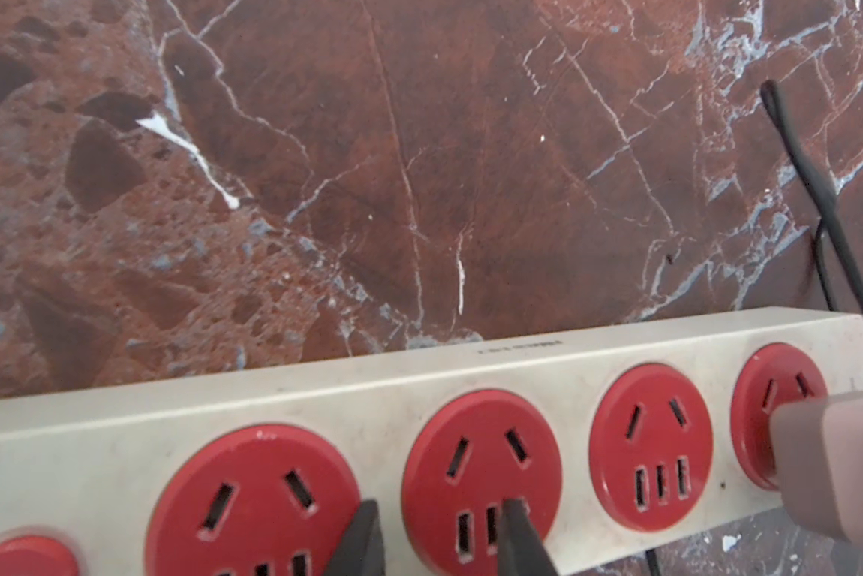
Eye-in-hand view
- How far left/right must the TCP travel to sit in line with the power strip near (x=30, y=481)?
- 2.5 inches to the left
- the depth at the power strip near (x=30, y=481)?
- approx. 3.1 inches
